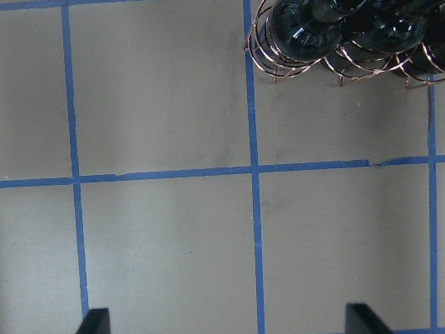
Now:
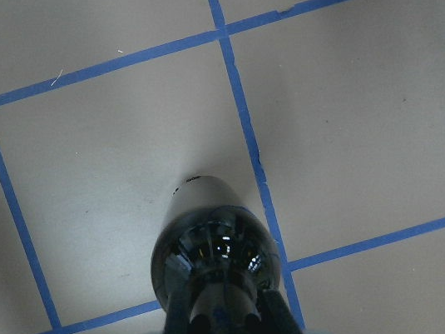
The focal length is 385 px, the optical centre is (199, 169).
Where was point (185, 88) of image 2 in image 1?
[44, 211]
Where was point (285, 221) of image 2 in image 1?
hidden
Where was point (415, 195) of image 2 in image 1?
[188, 319]
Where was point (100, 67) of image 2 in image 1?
out of view
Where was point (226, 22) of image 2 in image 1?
[80, 174]
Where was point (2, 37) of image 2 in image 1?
out of view
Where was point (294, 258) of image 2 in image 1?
out of view
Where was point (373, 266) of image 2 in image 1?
out of view
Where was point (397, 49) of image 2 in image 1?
[191, 217]
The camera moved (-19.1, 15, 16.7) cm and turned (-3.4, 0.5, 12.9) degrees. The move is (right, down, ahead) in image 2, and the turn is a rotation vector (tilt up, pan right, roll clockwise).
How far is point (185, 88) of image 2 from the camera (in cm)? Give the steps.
In image 1: (44, 211)
Lens distortion: small
Without the rotation = (44, 211) rotated by (3.4, -0.5, -12.9) degrees = (52, 222)
Parallax in y = 222 − 88 = 134 px
Pixels from centre = 222 − 169 = 53 px
Depth = (focal length × move down − pixels from centre × move ahead) ÷ parallax = (385 × 15 − 53 × 16.7) ÷ 134 = (5775 − 885.1) ÷ 134 = 4889.9 ÷ 134 = 36.5 cm
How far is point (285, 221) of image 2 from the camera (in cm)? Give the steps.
In image 1: hidden, so can't triangulate
Estimated depth ≈ 38.3 cm
